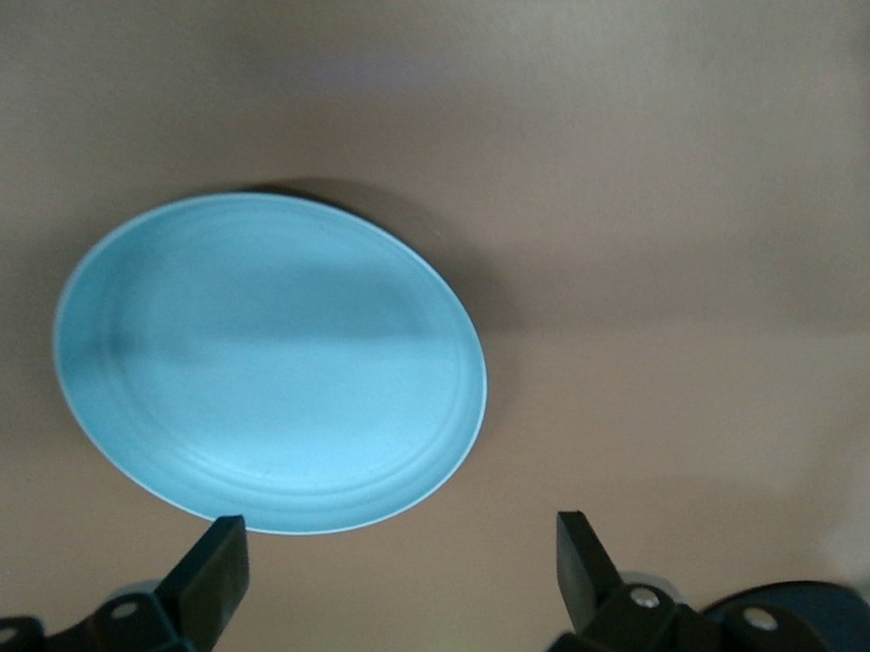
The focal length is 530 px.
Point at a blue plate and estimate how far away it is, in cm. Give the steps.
Pixel: (264, 359)
Edges: (58, 309), (481, 415)
Size in the image = √((481 − 58)² + (415 − 309)²) = 436 px
Actual size ≈ 20.0 cm
Distance from the camera = focal length × actual size / size in the image = 530 × 20.0 / 436 = 24.3 cm
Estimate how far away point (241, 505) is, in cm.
30.4
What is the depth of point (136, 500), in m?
0.320
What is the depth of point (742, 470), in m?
0.323
